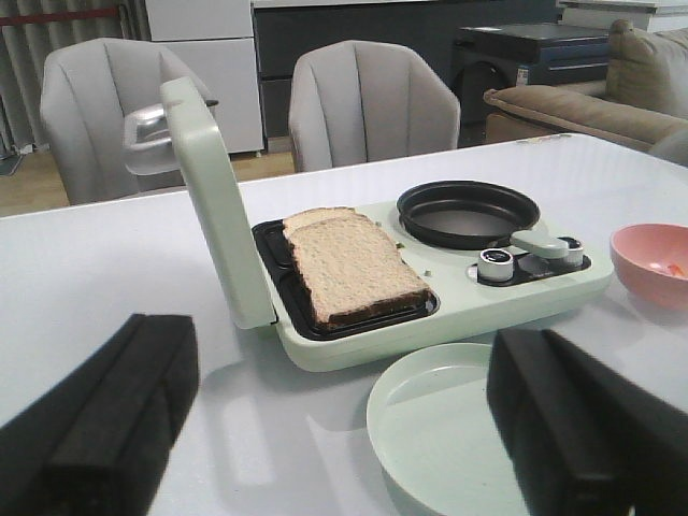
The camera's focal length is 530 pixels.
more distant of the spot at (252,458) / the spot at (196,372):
spot at (252,458)
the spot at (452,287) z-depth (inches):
19.9
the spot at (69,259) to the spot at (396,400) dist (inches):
19.2
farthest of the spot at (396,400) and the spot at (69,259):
spot at (69,259)
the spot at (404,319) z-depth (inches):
18.2
